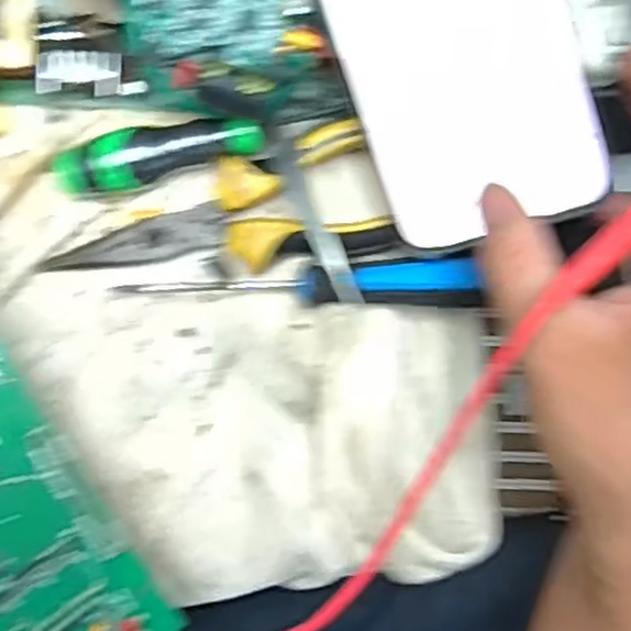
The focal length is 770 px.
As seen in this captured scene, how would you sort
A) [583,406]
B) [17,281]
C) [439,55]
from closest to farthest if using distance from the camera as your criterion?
1. [583,406]
2. [439,55]
3. [17,281]

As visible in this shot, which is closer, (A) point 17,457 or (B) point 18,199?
(A) point 17,457

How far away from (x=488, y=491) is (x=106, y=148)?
0.699 feet

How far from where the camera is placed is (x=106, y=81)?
11.27 inches

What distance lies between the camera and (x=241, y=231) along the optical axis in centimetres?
30.3

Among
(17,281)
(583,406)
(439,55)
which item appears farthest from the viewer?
(17,281)

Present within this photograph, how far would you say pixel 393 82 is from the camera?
28.2 cm

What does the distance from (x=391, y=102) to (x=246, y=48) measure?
5.8cm

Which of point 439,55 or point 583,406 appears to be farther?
point 439,55

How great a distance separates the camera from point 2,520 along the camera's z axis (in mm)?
261

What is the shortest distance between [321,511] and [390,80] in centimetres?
17.1

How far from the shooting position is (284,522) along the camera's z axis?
31.8 cm

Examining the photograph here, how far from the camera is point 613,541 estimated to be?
0.260 meters

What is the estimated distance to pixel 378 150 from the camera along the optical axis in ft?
0.950

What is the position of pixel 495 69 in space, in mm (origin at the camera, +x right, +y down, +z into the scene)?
(65, -90, 276)

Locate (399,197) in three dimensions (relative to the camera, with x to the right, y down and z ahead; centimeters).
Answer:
(3.2, -4.6, 29.4)

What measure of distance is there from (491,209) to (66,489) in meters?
0.177

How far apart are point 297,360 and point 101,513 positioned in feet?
0.307

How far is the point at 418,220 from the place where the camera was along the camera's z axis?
0.295m

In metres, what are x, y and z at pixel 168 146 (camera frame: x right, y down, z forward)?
(-0.058, -0.067, 0.295)

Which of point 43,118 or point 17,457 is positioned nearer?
point 17,457

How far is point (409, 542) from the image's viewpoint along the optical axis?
0.325 metres
